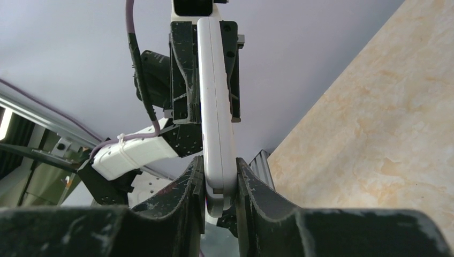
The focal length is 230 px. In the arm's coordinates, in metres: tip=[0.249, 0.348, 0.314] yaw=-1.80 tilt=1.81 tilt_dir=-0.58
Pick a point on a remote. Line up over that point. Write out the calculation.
Remote: pixel (217, 118)
Spot straight below the gripper: below the image
Gap right in the image ≈ 0.027 m
Gap up in the image ≈ -0.009 m, ignoring height (the point only appears above the landing spot because of the viewpoint)
Image right, in the arm's axes = (cos(yaw), sin(yaw)) = (cos(-1.80), sin(-1.80)) = (-0.227, -0.974)
Image up, in the arm's axes = (-sin(yaw), cos(yaw)) = (0.974, -0.227)
Move = gap right × image right + gap up × image up = 0.027 × (-0.227, -0.974) + (-0.009) × (0.974, -0.227) = (-0.015, -0.024) m
New position = tip + move = (0.249, 0.348) + (-0.015, -0.024) = (0.234, 0.324) m
Distance to move = √((-0.015)² + (-0.024)²) = 0.028 m
Lined up before moving (within 0.02 m)? 0.028 ≥ 0.02, so no
